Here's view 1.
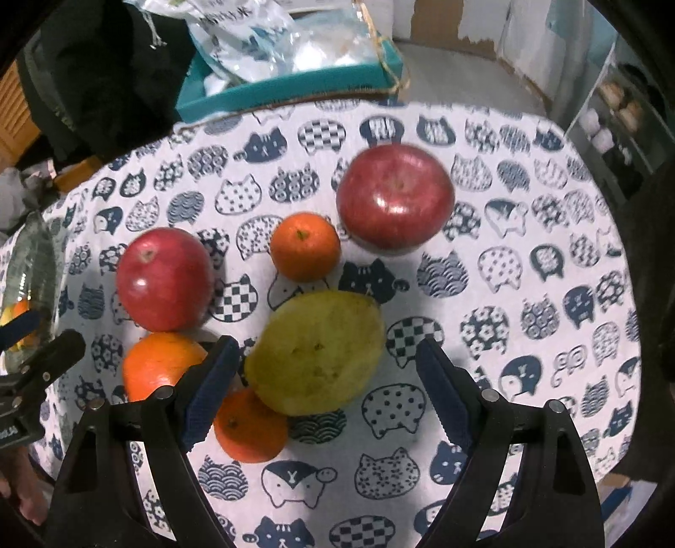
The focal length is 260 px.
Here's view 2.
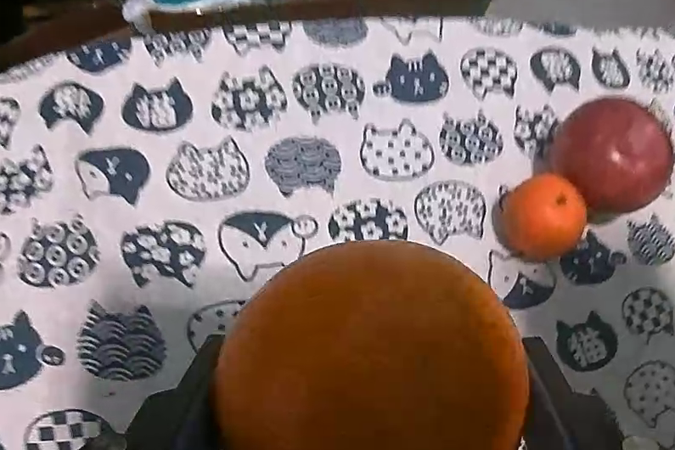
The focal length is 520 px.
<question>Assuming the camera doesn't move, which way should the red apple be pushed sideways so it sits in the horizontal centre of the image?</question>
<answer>left</answer>
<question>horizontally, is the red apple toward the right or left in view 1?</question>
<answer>left</answer>
